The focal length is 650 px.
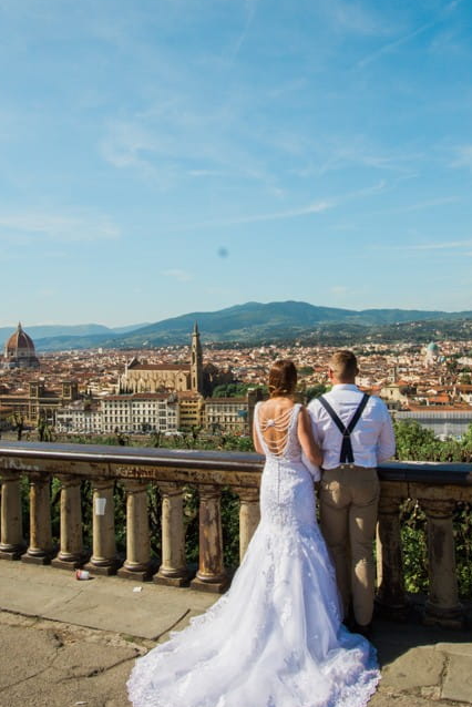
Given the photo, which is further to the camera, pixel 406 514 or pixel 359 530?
pixel 406 514

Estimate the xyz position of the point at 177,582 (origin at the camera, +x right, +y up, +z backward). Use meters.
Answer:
(-0.32, -1.26, -3.68)

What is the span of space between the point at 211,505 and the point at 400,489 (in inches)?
40.3

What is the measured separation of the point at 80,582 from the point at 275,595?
1462 millimetres

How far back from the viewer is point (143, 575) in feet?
12.4

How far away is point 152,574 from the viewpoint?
3.82m

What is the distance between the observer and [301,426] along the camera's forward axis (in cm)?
291

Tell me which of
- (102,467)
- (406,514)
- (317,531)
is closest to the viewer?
(317,531)

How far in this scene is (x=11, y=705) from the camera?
98.9 inches

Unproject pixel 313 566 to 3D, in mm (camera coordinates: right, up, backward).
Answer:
(334, -928, -2897)

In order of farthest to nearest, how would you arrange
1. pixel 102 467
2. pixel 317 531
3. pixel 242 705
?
pixel 102 467 > pixel 317 531 > pixel 242 705

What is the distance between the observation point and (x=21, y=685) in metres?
2.66

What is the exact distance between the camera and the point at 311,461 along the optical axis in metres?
2.94

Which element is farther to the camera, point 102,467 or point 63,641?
point 102,467

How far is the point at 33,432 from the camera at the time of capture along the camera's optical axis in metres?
68.8

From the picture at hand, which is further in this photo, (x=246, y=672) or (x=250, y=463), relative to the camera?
(x=250, y=463)

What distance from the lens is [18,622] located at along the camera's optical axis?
3.29 meters

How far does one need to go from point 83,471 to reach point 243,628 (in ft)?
4.99

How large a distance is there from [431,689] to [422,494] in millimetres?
832

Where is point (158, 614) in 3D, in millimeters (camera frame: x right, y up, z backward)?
(-383, -1299, -3329)

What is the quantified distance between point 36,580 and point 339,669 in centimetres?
198

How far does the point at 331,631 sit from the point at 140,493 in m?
1.38

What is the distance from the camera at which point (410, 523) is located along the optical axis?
34.0 ft
